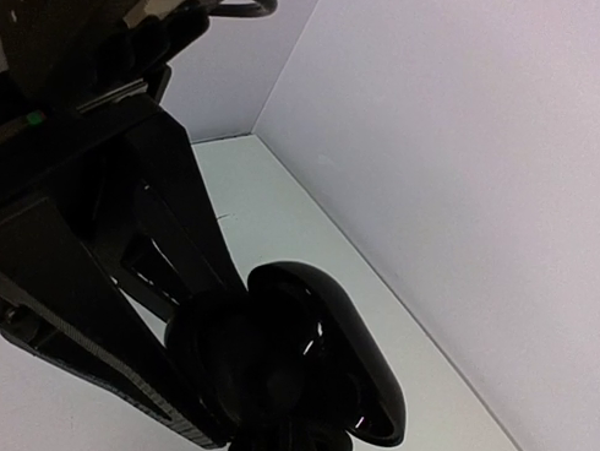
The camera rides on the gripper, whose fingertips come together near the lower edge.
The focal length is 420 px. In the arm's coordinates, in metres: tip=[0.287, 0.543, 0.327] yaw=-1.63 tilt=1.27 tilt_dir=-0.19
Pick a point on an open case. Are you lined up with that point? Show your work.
Open case: at (254, 365)
Spot straight below the gripper: (265, 441)
Offset right in the image ≈ -0.008 m
Offset up in the image ≈ 0.014 m
Image right, in the arm's axes = (cos(yaw), sin(yaw)) = (cos(-1.63), sin(-1.63)) = (-0.059, -0.998)
Image up, in the arm's axes = (-sin(yaw), cos(yaw)) = (0.998, -0.059)
Move = offset right · image right + offset up · image up = -0.008 · (-0.059, -0.998) + 0.014 · (0.998, -0.059) = (0.014, 0.007) m
Target = tip + move = (0.287, 0.543) + (0.014, 0.007) = (0.301, 0.550) m
Distance to move = √(0.014² + 0.007²) = 0.016 m
Lined up (within 0.02 m)? 0.016 < 0.02, so yes
